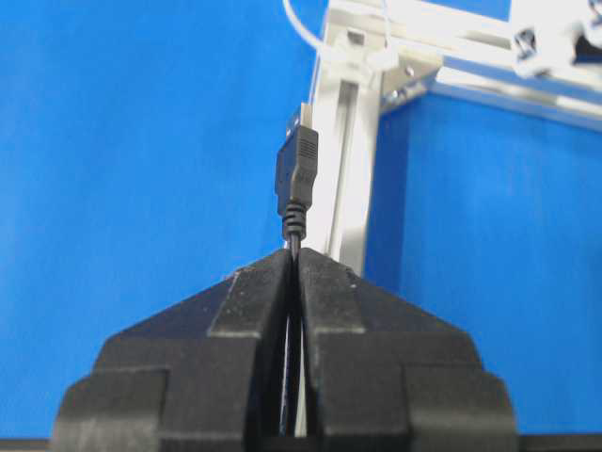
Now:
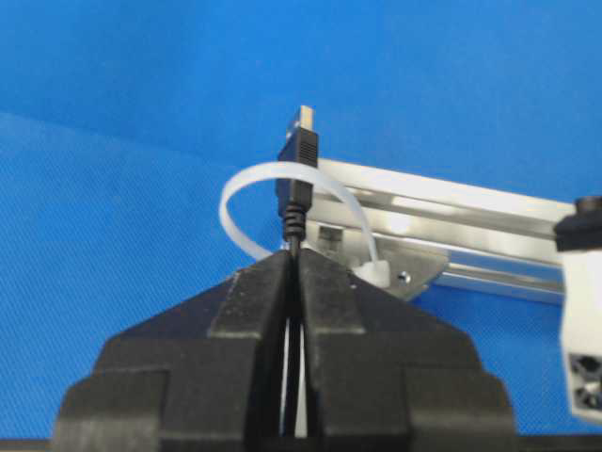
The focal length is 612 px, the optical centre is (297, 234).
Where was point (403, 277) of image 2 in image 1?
[409, 72]
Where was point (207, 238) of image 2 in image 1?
[260, 49]
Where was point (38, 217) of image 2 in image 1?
[134, 25]
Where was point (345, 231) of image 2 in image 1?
[367, 36]
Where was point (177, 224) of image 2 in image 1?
[237, 38]
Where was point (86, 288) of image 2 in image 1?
[172, 75]
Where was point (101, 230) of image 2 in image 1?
[181, 37]
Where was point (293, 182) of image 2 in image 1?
moved
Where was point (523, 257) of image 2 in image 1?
[499, 64]
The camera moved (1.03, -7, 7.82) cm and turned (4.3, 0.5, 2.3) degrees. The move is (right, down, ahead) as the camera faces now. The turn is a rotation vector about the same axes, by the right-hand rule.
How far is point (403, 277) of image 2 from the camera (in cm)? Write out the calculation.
Match in image 1: (409, 72)
Lens distortion: small
Corrected for the turn = (409, 72) rotated by (-4.3, -0.5, -2.3) degrees = (396, 116)
Disparity in y = 116 - 277 = -161 px
Pixels from centre = 116 - 234 = -118 px
Depth = (focal length * move down - pixels from centre * move ahead) / disparity = (612 * (-7) - (-118) * 7.82) / (-161) = (-4284 - (-922.76)) / (-161) = -3361.24 / (-161) = 20.9 cm
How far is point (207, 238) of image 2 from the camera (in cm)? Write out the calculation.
Match in image 1: (260, 49)
Lens distortion: small
Corrected for the turn = (260, 49) rotated by (-4.3, -0.5, -2.3) degrees = (249, 100)
Disparity in y = 100 - 238 = -138 px
Pixels from centre = 100 - 234 = -134 px
Depth = (focal length * move down - pixels from centre * move ahead) / disparity = (612 * (-7) - (-134) * 7.82) / (-138) = (-4284 - (-1047.88)) / (-138) = -3236.12 / (-138) = 23.5 cm
